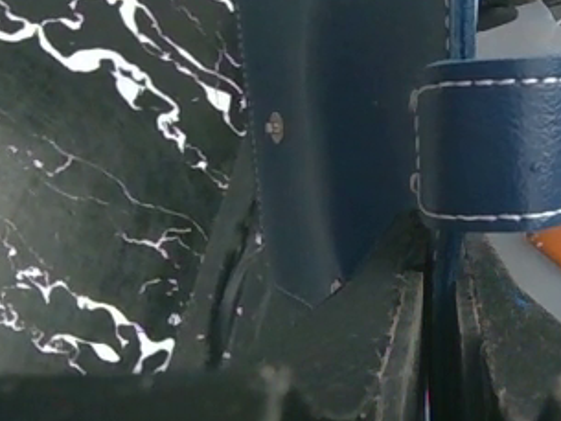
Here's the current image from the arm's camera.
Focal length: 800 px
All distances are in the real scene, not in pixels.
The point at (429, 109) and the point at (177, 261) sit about 14 inches from each other.
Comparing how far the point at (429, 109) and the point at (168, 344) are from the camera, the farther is the point at (168, 344).
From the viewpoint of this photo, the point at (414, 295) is 4 inches away.
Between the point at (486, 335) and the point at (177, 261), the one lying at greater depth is the point at (177, 261).
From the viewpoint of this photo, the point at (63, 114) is 17 inches away.
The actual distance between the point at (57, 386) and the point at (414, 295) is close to 3 inches.
